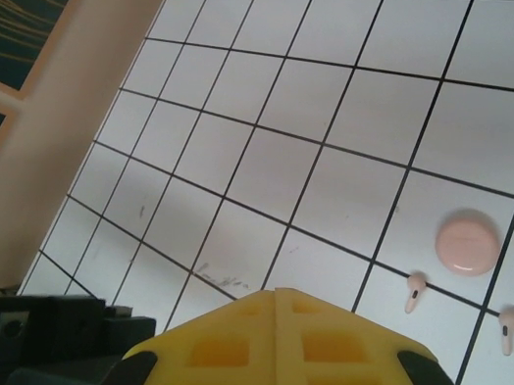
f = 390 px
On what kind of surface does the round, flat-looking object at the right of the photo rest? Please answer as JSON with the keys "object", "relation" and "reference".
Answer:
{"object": "round pink object", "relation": "on", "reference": "white surface with dark grid lines"}
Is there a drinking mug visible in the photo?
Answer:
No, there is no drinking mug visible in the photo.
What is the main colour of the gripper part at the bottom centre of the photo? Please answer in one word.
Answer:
Yellow
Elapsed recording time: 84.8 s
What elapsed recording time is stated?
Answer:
The stated elapsed recording time is 84.8 s.
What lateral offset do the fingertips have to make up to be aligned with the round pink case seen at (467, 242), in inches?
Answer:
6.6 inches right
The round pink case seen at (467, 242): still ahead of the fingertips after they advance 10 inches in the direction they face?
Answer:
no
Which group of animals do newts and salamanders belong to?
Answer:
Amphibians
